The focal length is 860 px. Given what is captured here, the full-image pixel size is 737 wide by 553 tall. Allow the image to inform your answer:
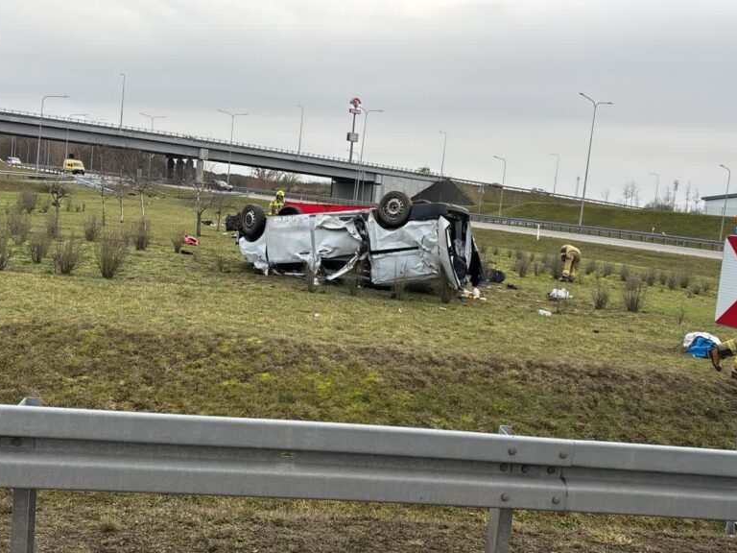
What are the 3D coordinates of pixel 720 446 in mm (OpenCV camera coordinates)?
(3729, 1806, 9097)

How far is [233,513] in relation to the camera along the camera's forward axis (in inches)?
199

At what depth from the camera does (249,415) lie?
836 centimetres

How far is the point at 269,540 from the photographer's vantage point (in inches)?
179

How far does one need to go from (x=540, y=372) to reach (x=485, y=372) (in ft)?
2.32

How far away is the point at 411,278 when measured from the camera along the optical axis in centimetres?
1546

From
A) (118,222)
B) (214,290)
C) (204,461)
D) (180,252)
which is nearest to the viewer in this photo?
(204,461)

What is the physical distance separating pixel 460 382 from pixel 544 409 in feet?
3.21

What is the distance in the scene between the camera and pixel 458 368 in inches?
394

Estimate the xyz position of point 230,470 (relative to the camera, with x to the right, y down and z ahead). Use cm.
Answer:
(-60, 85, 373)

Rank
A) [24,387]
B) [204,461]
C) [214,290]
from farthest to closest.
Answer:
[214,290], [24,387], [204,461]

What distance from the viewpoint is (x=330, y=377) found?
9.33 m

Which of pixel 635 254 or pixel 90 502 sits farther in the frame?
pixel 635 254

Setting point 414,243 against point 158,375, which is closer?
point 158,375

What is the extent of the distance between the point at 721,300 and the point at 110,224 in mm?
25285

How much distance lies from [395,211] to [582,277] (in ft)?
36.7

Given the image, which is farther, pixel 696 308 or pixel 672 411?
pixel 696 308

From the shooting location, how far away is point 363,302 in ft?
46.6

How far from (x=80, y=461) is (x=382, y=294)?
12.0m

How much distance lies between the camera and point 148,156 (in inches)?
2991

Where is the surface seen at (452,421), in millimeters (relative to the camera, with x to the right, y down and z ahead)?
(853, 1477, 8718)

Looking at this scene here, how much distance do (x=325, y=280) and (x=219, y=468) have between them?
12021mm

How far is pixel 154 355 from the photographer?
9.34 m
